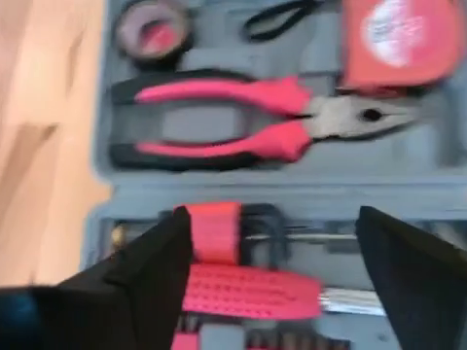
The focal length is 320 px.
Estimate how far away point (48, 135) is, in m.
0.20
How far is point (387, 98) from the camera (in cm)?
17.7
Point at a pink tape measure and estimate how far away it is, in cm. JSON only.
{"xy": [405, 39], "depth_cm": 17.6}
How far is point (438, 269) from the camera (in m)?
0.07
